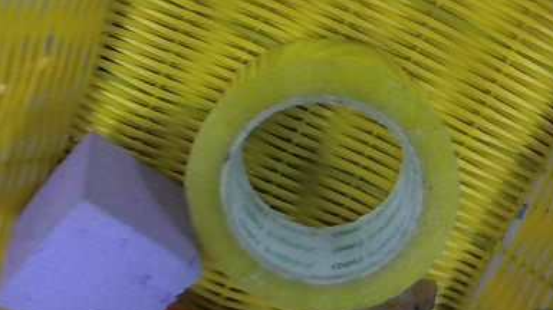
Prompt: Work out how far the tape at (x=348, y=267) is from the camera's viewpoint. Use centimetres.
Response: Roughly 29.4 cm from the viewpoint.

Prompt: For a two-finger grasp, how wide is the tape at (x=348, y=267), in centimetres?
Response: Somewhere near 11.3 cm.

